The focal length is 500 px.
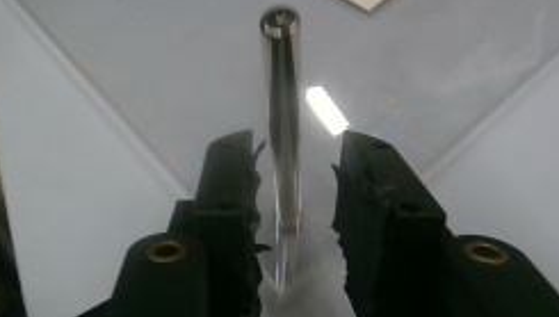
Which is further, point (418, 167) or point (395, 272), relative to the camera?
point (418, 167)

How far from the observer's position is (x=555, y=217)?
0.440 feet

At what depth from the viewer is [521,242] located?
13.0 cm

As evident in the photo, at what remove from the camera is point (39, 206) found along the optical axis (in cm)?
13.8

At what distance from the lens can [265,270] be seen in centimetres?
12.8

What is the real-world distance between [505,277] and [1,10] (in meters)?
0.195

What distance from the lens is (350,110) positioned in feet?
0.506

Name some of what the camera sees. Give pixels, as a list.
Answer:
- like rod (284, 108)

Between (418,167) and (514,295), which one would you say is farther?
(418,167)

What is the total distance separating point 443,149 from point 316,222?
0.150 feet

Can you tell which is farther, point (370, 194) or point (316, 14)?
point (316, 14)

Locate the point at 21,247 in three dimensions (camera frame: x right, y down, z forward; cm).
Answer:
(-7.1, 2.4, 13.2)

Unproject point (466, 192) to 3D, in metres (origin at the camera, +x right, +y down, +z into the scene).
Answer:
(0.051, 0.009, 0.138)

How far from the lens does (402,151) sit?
0.479ft

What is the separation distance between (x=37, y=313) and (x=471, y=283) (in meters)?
0.106

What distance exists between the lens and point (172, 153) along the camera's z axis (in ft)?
0.484

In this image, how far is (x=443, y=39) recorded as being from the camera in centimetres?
17.0
